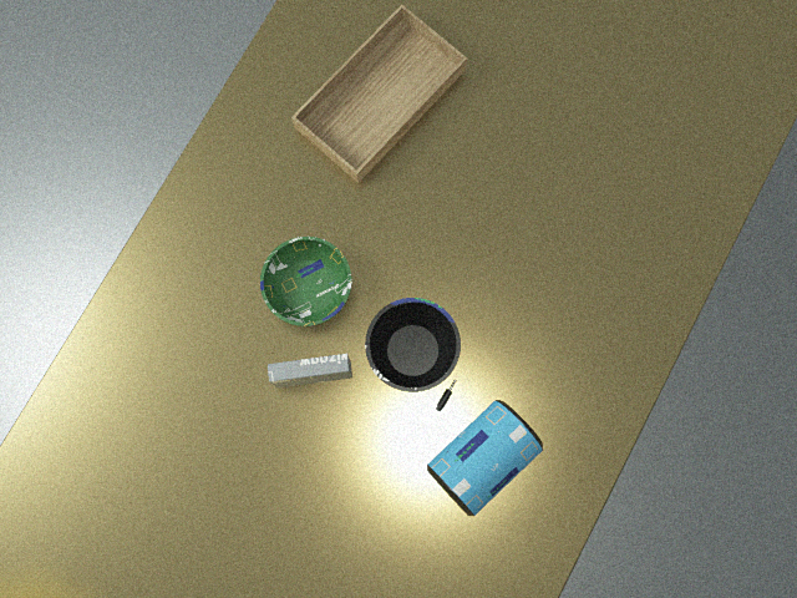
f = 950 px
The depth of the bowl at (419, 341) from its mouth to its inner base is 4 cm.
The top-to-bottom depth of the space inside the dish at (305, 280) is 3 cm.
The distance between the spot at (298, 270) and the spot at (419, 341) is 16 cm.
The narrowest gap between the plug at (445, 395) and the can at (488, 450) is 4 cm.
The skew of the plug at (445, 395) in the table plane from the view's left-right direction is 60°.
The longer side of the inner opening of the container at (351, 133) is 19 cm.
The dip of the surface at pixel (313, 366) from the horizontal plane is 0°.
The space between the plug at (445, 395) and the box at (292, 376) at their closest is 10 cm.
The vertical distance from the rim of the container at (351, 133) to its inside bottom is 3 cm.
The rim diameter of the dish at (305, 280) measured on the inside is 10 cm.
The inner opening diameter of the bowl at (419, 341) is 9 cm.
